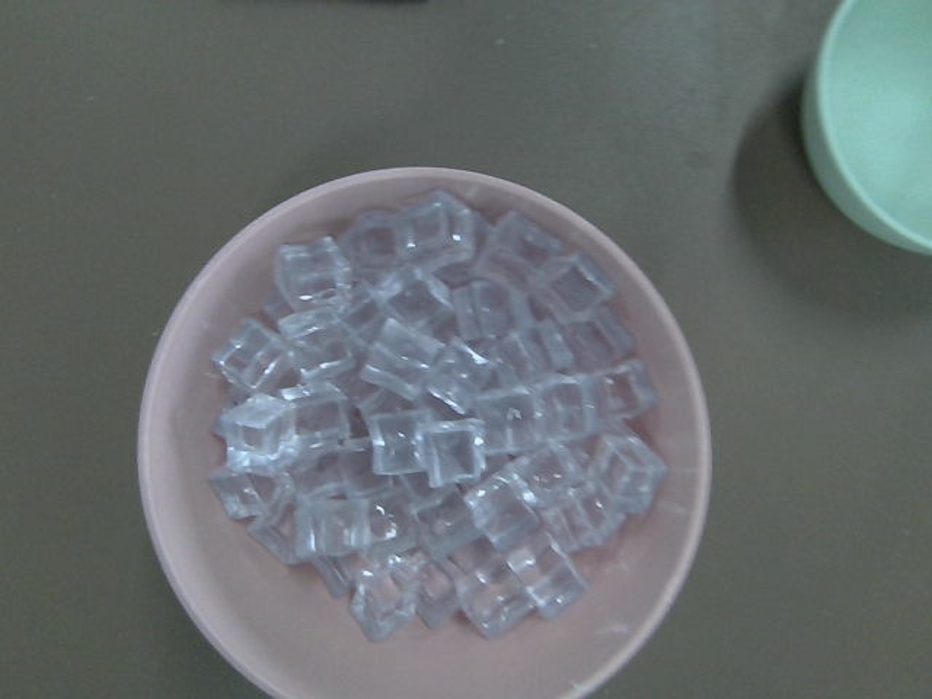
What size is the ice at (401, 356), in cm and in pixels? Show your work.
Physical size ≈ 2.5 cm
Edge pixels: (387, 387), (414, 331)
Size in the image = sqrt((414 - 387)^2 + (387 - 331)^2) = 62 px
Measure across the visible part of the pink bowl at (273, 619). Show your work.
Physical size ≈ 20.5 cm
Edge pixels: (139, 433), (708, 433)
Size in the image = 708 - 139 = 569 px
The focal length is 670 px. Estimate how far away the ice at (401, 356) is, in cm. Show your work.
Depth = focal length * physical size / size in the image = 670 * 2.5 / 62 = 27.0 cm
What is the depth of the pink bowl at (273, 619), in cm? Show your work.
Depth = focal length * physical size / size in the image = 670 * 20.5 / 569 = 24.1 cm
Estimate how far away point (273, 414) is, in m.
0.27
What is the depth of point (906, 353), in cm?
32.4
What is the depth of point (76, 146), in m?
0.34
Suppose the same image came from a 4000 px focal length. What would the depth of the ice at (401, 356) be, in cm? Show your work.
Depth = focal length * physical size / size in the image = 4000 * 2.5 / 62 = 161.3 cm
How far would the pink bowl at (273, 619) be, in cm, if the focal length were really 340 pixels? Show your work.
Depth = focal length * physical size / size in the image = 340 * 20.5 / 569 = 12.2 cm
